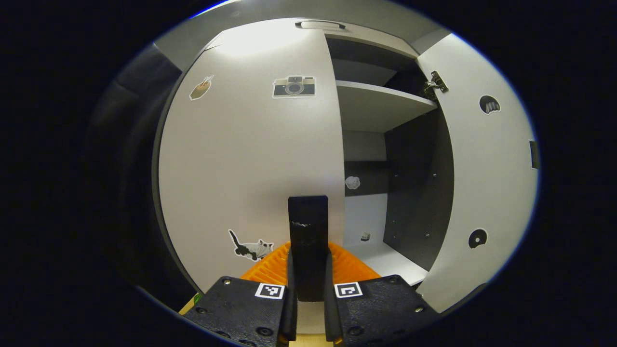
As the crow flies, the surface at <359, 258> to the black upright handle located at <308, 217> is 393 mm.
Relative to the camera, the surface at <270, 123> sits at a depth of 142 mm.
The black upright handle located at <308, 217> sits 108 mm from the camera.
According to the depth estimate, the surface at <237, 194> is 140 mm from the camera.
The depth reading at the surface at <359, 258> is 377 mm.
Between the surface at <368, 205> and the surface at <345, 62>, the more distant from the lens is the surface at <368, 205>.
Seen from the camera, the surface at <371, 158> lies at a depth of 436 mm.
